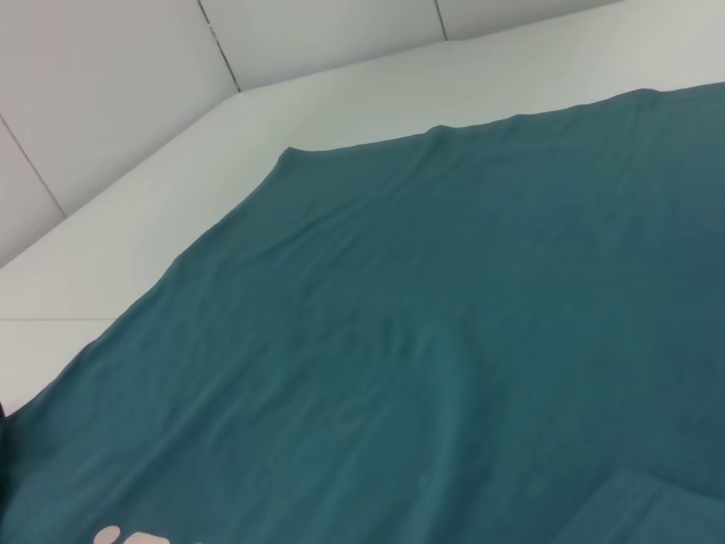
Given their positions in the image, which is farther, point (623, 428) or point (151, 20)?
point (151, 20)

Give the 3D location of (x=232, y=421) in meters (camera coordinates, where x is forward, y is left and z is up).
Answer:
(0.397, 0.079, -0.084)

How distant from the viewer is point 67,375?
0.52 meters

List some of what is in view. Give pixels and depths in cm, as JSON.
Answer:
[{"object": "pale wall", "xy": [112, 68], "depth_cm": 97.3}]

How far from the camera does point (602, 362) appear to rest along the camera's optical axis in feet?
1.08

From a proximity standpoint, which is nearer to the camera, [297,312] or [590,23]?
[297,312]

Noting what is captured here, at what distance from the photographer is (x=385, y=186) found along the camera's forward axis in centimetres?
59.9

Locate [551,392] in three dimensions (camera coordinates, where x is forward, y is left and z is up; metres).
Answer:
(0.324, -0.086, -0.055)

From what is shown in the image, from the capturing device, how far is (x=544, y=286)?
1.302 feet

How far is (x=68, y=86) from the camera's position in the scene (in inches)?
36.27

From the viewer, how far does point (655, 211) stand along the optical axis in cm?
42.1

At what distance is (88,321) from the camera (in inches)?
23.71

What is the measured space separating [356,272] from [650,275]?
200 millimetres

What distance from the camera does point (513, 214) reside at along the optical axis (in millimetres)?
480

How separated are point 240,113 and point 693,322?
2.680 ft

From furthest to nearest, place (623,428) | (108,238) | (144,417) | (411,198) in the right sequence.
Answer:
(108,238), (411,198), (144,417), (623,428)

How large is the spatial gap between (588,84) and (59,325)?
0.52 metres

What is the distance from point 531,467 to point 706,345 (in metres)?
0.10
